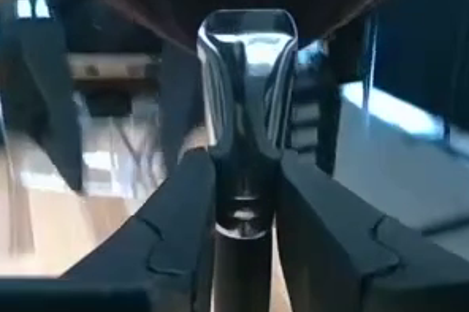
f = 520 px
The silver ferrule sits 96 mm from the camera.
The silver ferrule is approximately 16 mm in width.
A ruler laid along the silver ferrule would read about 44 mm.
